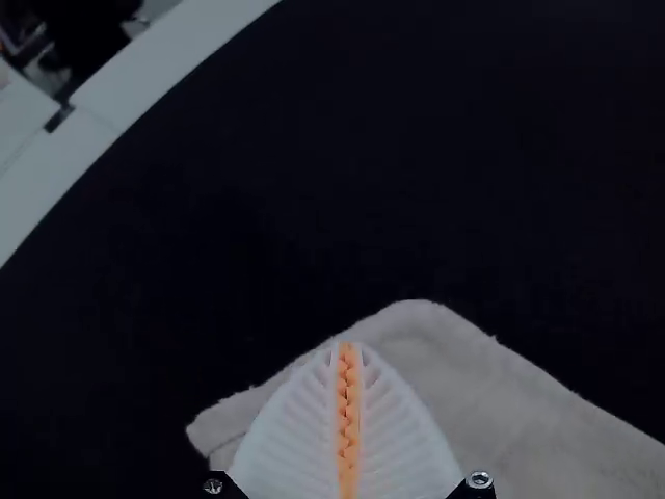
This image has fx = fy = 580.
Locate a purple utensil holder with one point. I don't see the purple utensil holder anywhere in the frame.
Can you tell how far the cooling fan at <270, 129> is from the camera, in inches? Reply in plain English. I can't spot any cooling fan.
